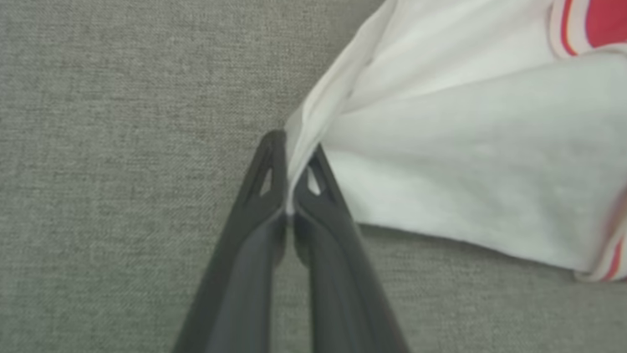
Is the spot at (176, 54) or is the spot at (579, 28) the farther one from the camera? the spot at (579, 28)
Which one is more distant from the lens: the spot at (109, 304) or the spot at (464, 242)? the spot at (464, 242)
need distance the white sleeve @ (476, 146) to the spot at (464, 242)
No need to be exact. 3 cm
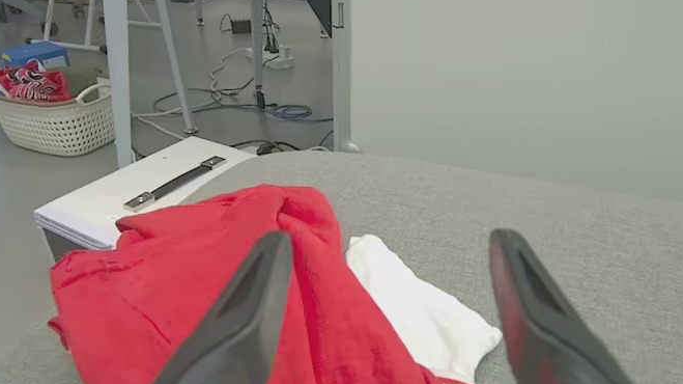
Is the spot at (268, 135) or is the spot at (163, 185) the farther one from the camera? the spot at (268, 135)
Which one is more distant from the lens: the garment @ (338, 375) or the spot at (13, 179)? the spot at (13, 179)
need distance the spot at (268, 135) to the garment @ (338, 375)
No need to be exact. 126 cm
